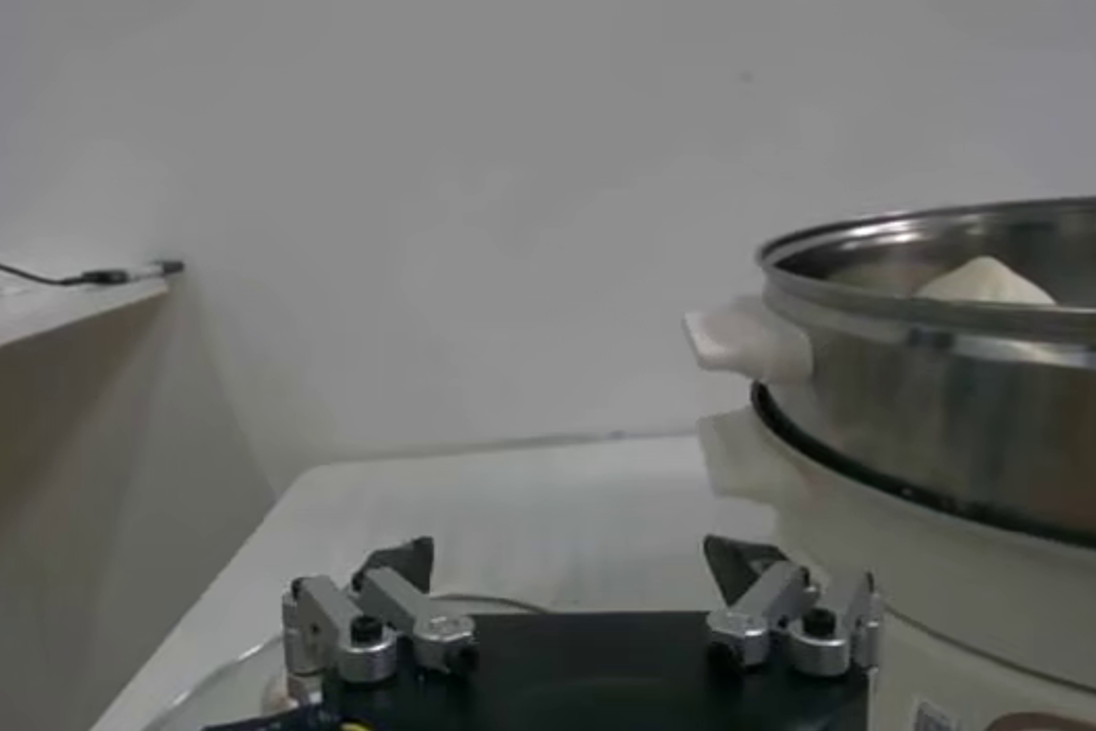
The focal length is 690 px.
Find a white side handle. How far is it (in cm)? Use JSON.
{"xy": [748, 343], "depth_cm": 29.1}
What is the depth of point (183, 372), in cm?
72.7
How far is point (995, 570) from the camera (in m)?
0.230
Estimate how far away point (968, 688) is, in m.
0.250
